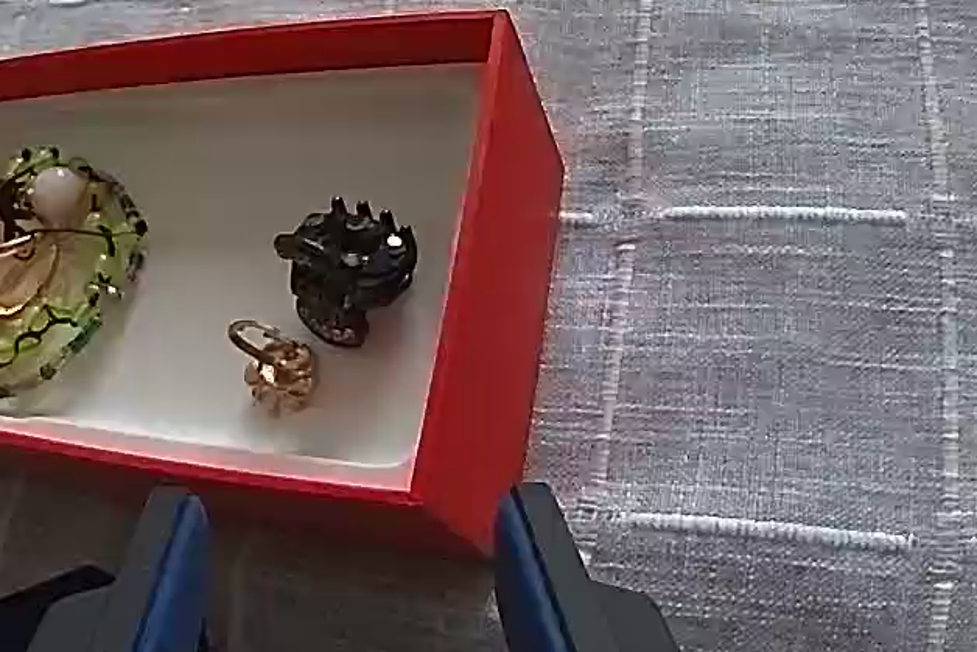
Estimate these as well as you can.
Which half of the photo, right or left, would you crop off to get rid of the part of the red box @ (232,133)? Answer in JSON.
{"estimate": "left"}
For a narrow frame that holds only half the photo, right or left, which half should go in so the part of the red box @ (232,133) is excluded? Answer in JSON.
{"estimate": "right"}
